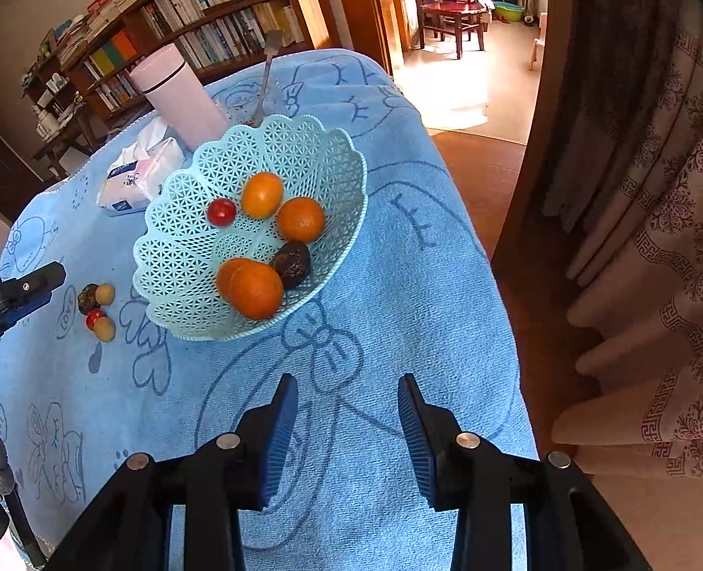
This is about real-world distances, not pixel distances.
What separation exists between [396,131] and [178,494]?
308mm

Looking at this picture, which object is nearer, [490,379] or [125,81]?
[490,379]

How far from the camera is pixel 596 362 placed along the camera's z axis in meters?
0.608

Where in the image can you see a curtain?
(678, 277)

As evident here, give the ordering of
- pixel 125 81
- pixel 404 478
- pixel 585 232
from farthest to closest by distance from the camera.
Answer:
pixel 125 81 > pixel 585 232 > pixel 404 478

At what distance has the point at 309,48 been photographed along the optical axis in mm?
864

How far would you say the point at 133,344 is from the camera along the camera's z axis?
0.255 metres

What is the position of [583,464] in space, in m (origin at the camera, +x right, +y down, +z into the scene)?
(0.615, 0.452, 0.541)

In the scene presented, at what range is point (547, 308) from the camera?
82.8cm

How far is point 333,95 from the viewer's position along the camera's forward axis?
1.115 ft

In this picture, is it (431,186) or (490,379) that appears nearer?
(490,379)

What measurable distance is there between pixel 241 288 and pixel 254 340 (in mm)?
58

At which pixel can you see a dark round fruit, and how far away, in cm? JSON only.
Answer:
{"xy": [88, 297], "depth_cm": 27.8}

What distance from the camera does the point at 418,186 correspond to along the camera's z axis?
9.14 inches

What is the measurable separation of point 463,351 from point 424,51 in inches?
103.20

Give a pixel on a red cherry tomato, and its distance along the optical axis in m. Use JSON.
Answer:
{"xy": [222, 211], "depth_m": 0.271}

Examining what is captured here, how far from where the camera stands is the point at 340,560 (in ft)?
0.462

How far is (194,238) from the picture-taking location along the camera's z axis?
0.912 ft

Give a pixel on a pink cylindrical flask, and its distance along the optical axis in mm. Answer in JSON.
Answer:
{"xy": [179, 97], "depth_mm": 278}

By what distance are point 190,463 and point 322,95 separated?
0.402m

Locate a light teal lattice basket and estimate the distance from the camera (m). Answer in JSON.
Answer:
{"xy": [187, 257], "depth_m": 0.268}

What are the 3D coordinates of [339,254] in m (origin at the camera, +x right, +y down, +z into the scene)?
(-0.008, -0.020, 0.198)

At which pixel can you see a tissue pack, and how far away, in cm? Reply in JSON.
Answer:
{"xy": [139, 176], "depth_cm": 29.8}
